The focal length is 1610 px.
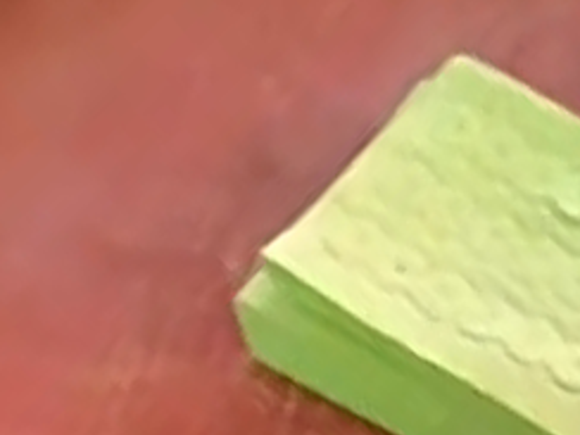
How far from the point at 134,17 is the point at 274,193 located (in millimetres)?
110

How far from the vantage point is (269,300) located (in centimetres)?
55.2

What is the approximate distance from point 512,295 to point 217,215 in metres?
0.136

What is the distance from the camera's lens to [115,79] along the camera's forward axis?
66.7 centimetres

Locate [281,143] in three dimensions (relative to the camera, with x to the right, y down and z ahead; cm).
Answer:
(-0.3, -2.9, 64.3)

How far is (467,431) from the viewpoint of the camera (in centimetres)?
52.8

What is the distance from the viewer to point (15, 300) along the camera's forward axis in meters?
0.607

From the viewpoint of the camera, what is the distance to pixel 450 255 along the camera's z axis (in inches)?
21.74

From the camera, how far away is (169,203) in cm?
62.9

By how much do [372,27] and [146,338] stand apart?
0.170 meters

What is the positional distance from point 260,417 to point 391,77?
164 millimetres

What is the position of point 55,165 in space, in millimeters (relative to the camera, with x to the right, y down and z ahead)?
(-90, -20, 645)

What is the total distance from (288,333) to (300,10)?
17.5 centimetres

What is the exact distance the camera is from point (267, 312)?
55.6cm

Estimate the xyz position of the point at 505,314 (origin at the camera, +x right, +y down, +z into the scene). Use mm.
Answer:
(71, 33, 533)

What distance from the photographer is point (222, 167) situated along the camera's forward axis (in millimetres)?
639

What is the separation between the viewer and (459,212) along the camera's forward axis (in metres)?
0.561
